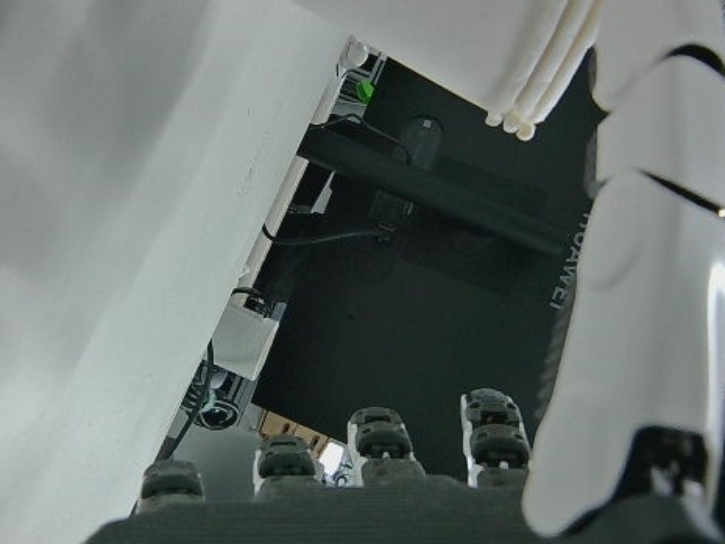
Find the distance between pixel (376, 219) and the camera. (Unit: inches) Depth: 31.0 inches.
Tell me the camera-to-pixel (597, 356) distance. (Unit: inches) Looks like 3.2 inches.
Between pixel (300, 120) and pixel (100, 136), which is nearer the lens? Pixel (100, 136) is closer to the camera.
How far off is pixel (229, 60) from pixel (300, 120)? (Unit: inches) About 9.0 inches apart.
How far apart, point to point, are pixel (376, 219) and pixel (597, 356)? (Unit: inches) roughly 27.9 inches
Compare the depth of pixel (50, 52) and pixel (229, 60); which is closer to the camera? I'd say pixel (50, 52).
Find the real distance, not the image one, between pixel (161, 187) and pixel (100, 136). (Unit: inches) Best guess: 2.9 inches.
